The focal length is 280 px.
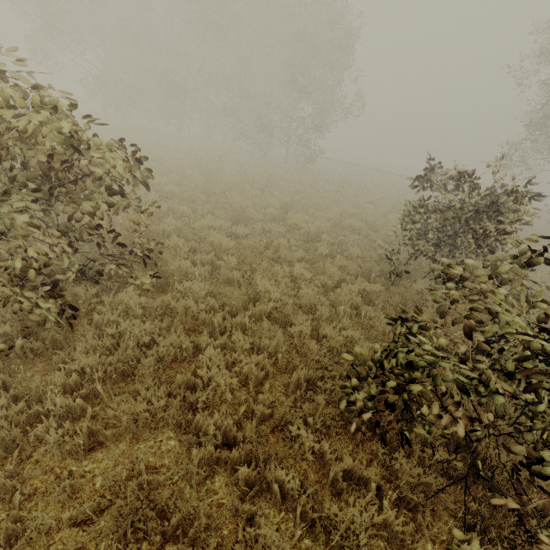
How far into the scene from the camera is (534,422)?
3.16 m

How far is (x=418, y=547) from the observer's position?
262cm

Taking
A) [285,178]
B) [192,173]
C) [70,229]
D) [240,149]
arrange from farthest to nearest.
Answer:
1. [240,149]
2. [285,178]
3. [192,173]
4. [70,229]

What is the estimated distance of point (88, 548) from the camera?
2.43m

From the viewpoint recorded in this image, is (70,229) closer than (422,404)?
No

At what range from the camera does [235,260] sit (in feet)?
22.2

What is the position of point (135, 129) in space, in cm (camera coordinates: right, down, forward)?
(-1273, -1328, 2508)

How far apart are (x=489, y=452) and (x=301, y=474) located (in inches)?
107

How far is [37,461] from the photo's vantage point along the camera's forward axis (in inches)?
114

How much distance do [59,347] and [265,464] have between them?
135 inches

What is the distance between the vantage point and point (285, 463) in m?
3.36

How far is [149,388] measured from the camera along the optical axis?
12.0 ft

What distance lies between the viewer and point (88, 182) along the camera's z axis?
3.71 metres

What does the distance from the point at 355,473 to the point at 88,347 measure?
3.84 metres

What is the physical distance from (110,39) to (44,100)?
90.5ft

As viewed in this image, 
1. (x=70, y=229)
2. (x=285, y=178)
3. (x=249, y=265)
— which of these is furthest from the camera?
(x=285, y=178)

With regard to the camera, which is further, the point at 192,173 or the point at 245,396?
the point at 192,173

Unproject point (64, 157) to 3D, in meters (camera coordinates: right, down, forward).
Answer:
(-3.07, -1.71, 4.01)

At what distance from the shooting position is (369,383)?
4.30m

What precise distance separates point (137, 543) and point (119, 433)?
3.50 feet

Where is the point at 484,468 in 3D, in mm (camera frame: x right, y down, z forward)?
(2452, 2271, 3223)

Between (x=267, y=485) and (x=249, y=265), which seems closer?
(x=267, y=485)

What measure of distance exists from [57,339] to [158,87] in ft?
82.1
